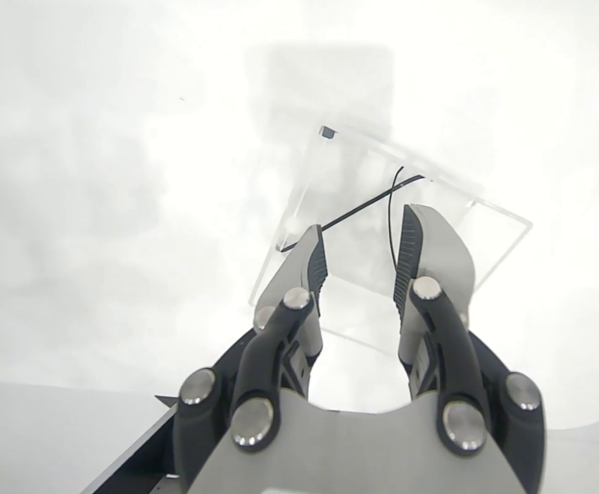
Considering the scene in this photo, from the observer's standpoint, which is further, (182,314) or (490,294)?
(182,314)

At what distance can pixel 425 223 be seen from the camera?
9.5cm

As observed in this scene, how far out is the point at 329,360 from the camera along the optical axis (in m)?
0.222

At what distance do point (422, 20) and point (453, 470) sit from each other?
0.148 meters

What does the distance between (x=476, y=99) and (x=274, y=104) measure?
96mm

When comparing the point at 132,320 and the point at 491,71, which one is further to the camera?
the point at 132,320

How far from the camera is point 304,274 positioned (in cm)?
10.1

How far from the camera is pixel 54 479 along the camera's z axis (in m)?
2.127

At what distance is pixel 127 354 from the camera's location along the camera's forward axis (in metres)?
0.257

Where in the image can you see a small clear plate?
(493,224)

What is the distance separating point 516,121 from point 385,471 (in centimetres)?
14.5

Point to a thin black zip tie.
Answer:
(363, 205)

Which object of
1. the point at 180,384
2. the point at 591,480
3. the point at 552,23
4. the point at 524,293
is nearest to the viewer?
the point at 552,23

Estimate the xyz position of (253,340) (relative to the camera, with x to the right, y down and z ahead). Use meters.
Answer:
(-0.012, 0.026, 0.085)

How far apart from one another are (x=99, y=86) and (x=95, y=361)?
21.1cm

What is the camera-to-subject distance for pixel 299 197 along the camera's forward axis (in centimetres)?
15.6

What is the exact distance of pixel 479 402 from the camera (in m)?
0.057

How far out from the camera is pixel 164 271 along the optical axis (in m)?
0.204

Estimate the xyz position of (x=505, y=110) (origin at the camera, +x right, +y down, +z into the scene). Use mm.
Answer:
(97, -65, 108)
